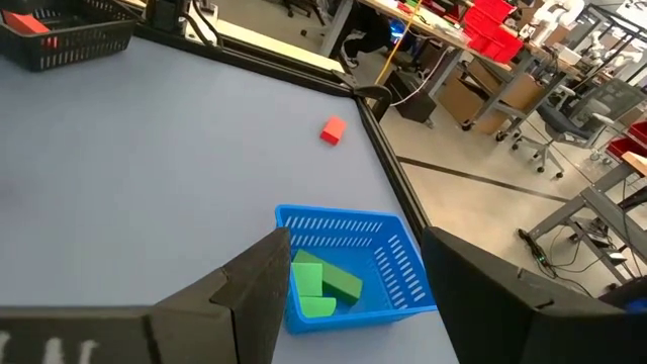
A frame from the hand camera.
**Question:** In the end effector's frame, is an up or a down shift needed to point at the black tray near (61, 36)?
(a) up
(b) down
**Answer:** a

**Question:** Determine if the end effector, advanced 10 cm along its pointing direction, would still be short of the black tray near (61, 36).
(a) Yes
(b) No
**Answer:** a

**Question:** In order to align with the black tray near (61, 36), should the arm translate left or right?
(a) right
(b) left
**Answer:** b

